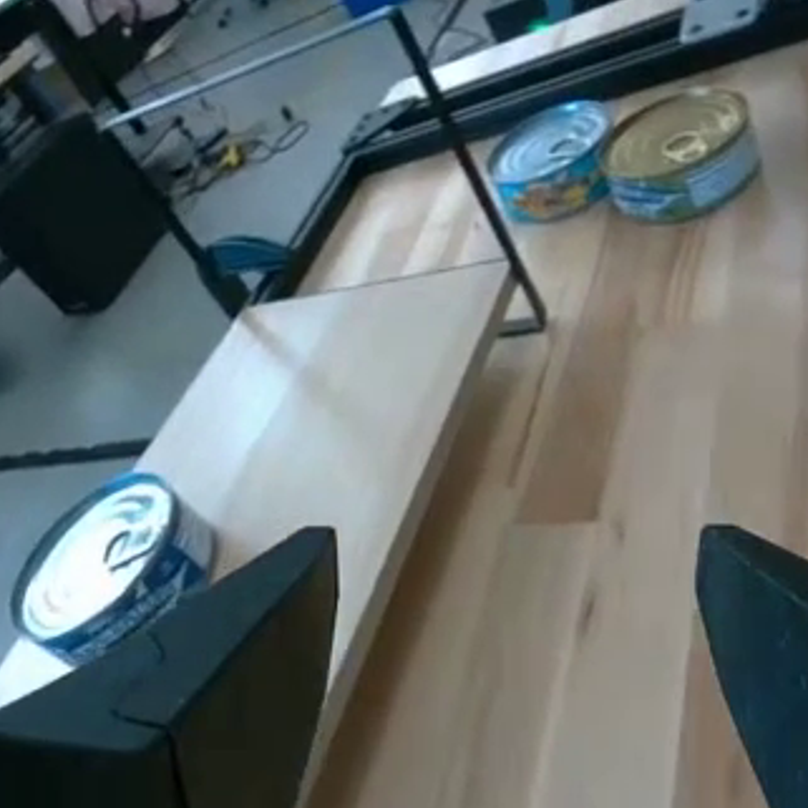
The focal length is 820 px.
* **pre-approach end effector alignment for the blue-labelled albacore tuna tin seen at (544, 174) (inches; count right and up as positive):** [1.7, 1.2]
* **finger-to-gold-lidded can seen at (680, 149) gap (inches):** 15.6
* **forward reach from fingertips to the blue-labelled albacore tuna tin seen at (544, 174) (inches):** 16.7
